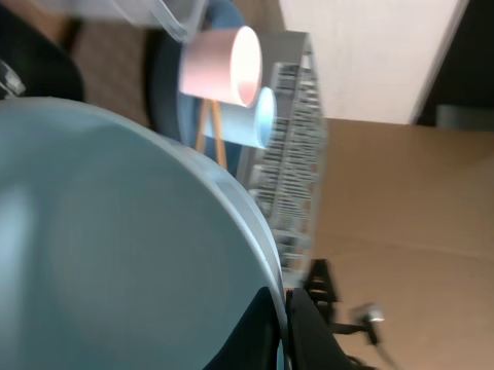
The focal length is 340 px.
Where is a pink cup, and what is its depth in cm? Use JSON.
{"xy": [221, 58], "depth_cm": 30.0}
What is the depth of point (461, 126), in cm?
108.5
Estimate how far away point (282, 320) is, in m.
0.07
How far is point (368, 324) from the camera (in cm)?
50.5
